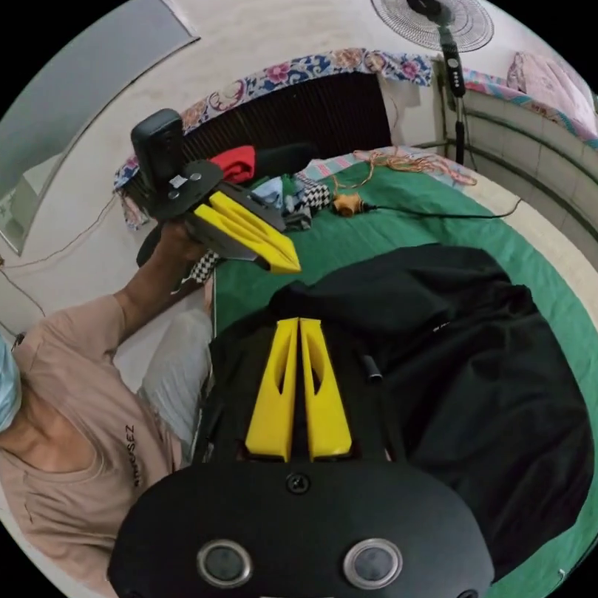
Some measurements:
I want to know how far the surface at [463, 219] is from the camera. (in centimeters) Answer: 37.7
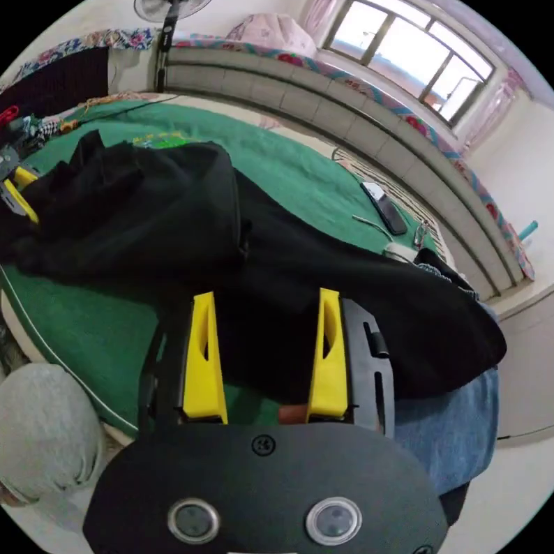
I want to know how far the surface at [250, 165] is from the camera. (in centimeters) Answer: 40.4
